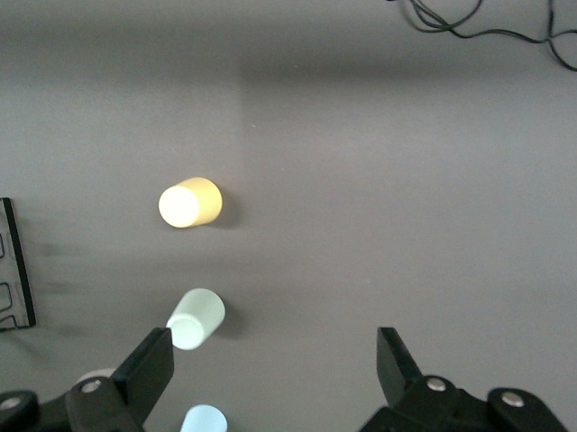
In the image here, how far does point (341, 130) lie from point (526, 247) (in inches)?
13.79

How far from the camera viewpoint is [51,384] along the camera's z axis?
0.619 meters

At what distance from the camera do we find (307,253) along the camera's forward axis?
56.7cm

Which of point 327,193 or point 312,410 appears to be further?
point 312,410

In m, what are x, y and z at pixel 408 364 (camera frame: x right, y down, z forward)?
(0.040, 0.049, 0.117)

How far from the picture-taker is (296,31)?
518mm

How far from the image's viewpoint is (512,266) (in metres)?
0.558

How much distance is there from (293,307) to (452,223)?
0.290 meters

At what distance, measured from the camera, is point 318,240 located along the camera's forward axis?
0.564 meters

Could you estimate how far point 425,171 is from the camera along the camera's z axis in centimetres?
54.1

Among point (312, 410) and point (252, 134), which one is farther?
point (312, 410)

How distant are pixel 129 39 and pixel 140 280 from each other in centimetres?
38.3

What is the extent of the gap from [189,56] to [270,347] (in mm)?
489

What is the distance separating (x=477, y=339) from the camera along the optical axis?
579 mm

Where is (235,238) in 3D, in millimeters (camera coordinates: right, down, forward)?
(-90, 35, 568)

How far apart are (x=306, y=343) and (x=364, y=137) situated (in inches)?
13.90

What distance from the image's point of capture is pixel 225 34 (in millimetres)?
522

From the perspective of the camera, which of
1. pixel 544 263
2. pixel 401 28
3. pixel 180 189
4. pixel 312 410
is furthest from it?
pixel 312 410

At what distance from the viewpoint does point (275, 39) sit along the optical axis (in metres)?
0.521

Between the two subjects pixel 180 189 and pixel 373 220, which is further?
pixel 373 220

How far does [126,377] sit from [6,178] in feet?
2.047

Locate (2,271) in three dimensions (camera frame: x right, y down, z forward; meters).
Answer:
(-0.491, 0.092, 0.588)

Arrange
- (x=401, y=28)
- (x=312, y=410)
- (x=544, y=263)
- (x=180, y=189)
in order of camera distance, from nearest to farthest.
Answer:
(x=180, y=189), (x=401, y=28), (x=544, y=263), (x=312, y=410)
